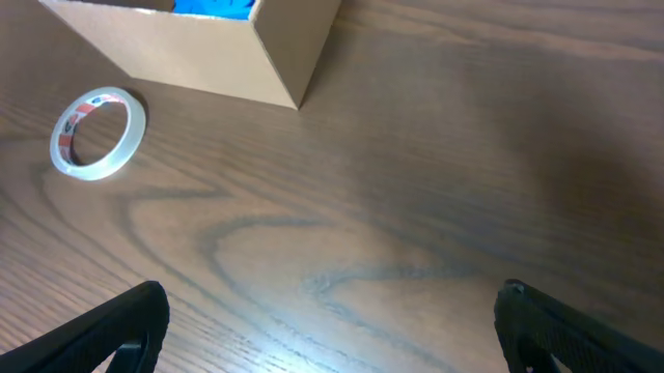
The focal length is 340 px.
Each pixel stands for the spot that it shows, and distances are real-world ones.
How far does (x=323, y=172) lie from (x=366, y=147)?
40mm

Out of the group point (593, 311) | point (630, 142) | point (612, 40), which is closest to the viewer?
point (593, 311)

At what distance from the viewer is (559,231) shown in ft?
0.717

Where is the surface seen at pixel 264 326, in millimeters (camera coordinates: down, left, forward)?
(101, 46, 237)

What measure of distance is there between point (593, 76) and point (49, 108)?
50.4cm

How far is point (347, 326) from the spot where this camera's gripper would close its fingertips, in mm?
145

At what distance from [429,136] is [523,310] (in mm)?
191

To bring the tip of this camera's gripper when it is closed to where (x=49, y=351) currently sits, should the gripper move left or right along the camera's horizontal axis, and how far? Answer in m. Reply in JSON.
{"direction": "left", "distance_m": 0.049}

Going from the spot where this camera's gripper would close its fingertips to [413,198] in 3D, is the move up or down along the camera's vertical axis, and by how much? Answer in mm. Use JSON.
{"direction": "up", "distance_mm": 25}

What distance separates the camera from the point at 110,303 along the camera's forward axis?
7.7 centimetres

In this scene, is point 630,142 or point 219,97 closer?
point 630,142

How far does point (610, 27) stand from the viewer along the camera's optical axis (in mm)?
258

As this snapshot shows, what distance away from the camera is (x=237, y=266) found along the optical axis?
25.6cm

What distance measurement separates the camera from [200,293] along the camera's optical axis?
0.835ft

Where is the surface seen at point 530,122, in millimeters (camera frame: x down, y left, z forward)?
(-46, -149, 246)

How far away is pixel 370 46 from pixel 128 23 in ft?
0.625

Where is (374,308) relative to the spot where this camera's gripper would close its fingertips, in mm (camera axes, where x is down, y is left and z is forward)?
(48, -31, 132)

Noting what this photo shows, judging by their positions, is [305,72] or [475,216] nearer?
[475,216]

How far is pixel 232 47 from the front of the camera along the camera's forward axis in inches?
8.95

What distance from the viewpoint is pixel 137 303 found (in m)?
0.082

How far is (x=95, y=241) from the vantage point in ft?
0.945

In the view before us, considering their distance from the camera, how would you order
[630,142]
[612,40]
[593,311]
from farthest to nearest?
[612,40] → [630,142] → [593,311]

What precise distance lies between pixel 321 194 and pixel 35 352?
0.209 meters

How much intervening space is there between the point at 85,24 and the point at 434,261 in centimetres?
31.7

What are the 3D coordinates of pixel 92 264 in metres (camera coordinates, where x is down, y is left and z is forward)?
(0.067, 0.199, 0.281)

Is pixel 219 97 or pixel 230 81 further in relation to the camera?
pixel 219 97

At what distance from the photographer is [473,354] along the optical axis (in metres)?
0.206
